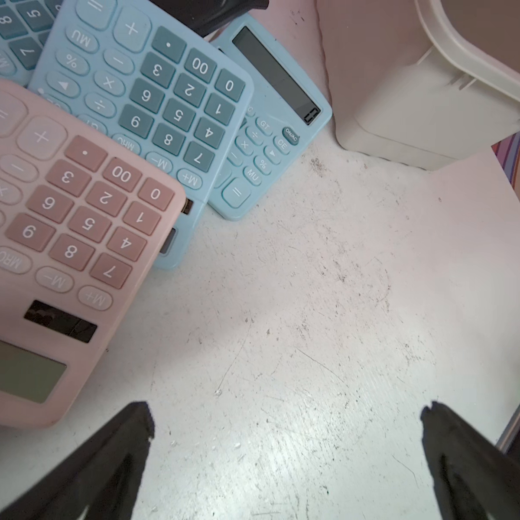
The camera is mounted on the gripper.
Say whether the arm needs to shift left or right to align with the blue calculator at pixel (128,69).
left
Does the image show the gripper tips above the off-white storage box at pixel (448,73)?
no
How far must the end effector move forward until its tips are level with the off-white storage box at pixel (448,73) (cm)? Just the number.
20.1
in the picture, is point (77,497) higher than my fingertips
no
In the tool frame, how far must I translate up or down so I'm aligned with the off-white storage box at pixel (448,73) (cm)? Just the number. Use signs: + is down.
-10.5
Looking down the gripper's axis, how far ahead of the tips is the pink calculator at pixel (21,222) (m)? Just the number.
0.081
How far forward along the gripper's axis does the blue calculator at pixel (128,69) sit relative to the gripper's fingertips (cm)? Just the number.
15.1
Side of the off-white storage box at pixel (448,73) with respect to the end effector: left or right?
right
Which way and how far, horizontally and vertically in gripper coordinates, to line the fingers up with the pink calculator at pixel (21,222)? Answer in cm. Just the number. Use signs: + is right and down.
-13.8, -3.3
